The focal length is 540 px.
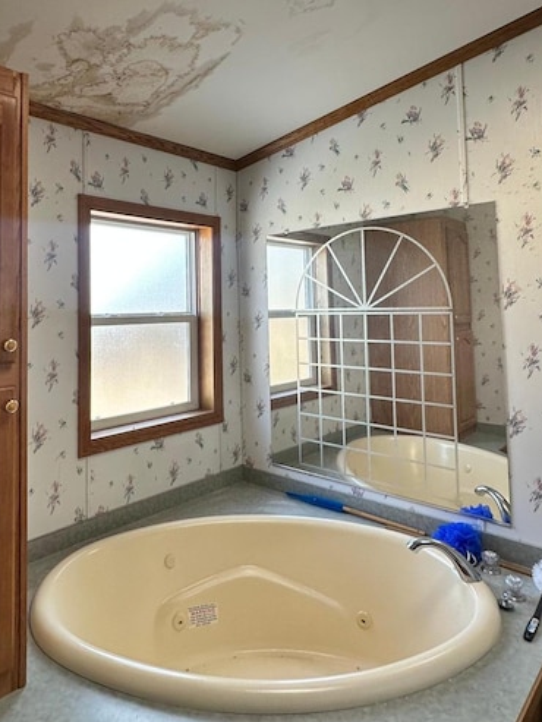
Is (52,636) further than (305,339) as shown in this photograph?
No

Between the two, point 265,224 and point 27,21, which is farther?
point 265,224

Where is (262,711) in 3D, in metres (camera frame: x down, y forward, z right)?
(0.73, 1.27, -0.03)

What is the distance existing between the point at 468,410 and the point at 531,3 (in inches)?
53.2

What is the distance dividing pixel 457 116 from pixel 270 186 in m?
0.86

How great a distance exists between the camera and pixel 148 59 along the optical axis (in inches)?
61.3

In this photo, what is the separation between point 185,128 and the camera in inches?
81.6

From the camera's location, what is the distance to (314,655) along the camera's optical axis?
218 centimetres

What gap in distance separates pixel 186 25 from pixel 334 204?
1006mm

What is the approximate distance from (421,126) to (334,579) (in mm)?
1716

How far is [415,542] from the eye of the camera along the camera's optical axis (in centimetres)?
199

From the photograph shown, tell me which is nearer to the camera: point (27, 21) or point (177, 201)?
point (27, 21)

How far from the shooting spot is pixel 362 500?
2.36 meters

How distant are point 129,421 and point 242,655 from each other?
0.95 meters

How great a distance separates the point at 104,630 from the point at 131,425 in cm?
71

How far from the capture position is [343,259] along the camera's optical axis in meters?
2.32

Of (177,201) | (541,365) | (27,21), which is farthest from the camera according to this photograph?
(177,201)

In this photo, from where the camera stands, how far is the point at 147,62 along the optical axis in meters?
1.57

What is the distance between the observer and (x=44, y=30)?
1.33 m

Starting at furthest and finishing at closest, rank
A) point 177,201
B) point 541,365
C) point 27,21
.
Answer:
1. point 177,201
2. point 541,365
3. point 27,21

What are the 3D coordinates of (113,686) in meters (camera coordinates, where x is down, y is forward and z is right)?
(0.73, 1.32, -0.37)

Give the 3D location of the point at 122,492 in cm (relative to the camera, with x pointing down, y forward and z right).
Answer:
(50, 217, -60)

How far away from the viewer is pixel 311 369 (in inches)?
99.1
